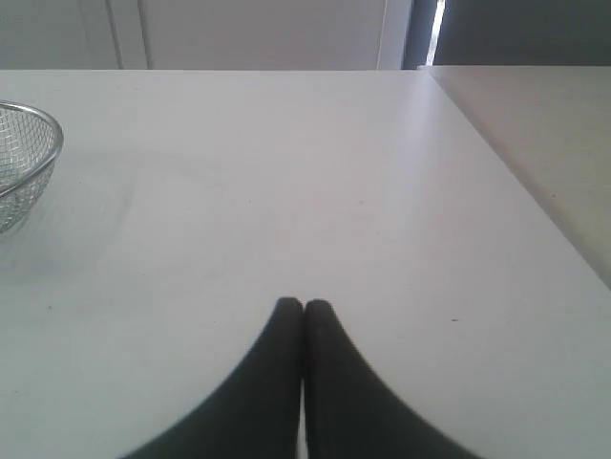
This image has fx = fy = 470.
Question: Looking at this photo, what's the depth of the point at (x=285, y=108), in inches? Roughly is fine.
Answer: About 23 in.

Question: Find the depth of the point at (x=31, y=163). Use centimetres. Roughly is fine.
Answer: About 44 cm.

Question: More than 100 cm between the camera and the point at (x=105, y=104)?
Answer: No.

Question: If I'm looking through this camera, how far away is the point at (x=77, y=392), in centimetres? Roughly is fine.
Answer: About 28 cm.

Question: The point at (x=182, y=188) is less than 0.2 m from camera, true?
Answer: No.

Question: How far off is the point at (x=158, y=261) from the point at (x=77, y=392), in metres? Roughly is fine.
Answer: About 0.11 m.

